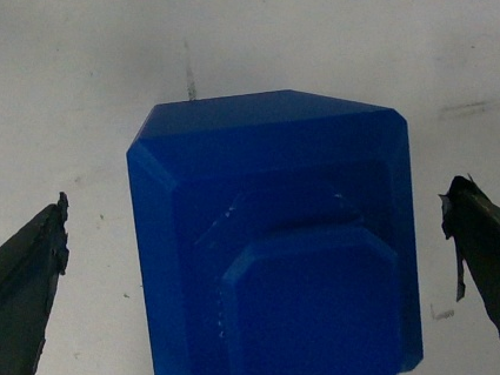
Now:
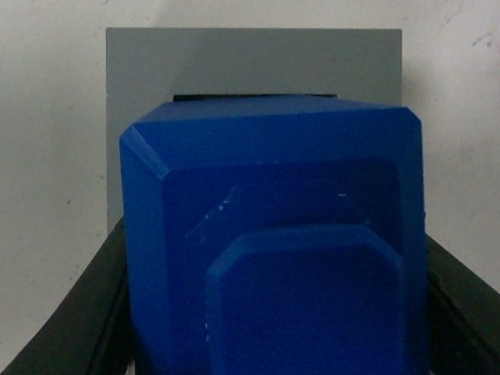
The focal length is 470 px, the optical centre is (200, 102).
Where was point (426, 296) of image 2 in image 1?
on the gripper
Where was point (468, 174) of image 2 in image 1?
out of view
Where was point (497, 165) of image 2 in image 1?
out of view
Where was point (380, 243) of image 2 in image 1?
on the gripper
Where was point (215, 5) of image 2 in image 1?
out of view
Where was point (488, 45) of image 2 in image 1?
out of view
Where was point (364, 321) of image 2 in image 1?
on the gripper
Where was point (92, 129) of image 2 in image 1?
out of view
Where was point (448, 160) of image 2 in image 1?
out of view
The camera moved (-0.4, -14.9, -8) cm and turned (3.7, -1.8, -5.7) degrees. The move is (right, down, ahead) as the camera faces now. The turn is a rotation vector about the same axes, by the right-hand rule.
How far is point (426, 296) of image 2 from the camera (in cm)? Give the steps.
In image 1: it moves with the camera, so can't triangulate
Depth ≈ 7.3 cm
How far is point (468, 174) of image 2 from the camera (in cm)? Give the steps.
In image 1: out of view, so can't triangulate
Depth ≈ 22.6 cm
